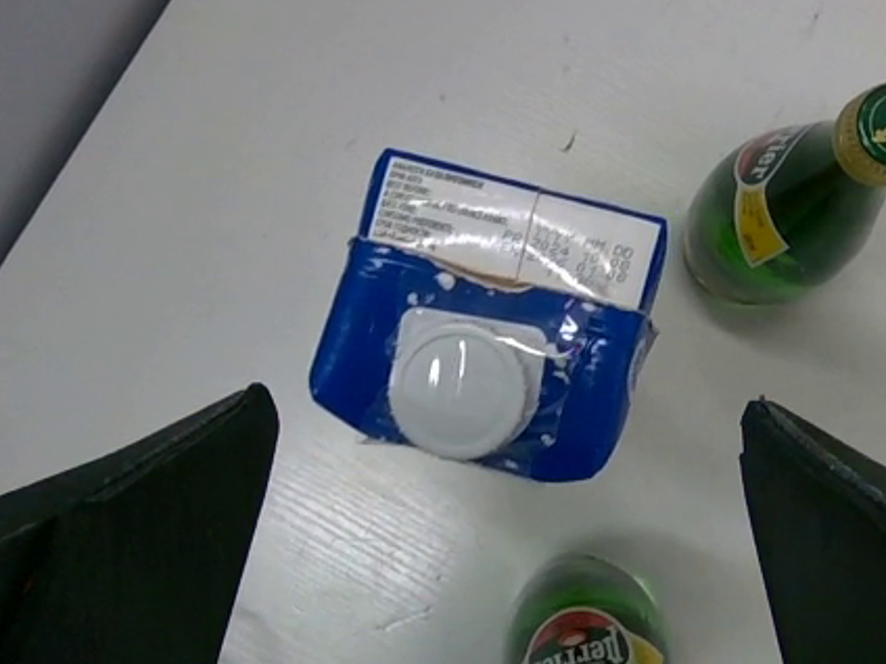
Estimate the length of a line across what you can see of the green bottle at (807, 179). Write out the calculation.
Physical size ~ 5.4 cm
Edge pixels: (775, 131), (856, 253)
Size in the image = sqrt((856 - 775)**2 + (253 - 131)**2) = 146 px
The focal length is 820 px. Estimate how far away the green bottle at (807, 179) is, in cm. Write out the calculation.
Depth = focal length * physical size / size in the image = 820 * 5.4 / 146 = 30.3 cm
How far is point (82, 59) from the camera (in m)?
0.41
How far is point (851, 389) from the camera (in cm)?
40.6
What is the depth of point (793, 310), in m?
0.41
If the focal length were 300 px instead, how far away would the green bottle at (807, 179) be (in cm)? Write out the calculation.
Depth = focal length * physical size / size in the image = 300 * 5.4 / 146 = 11.1 cm
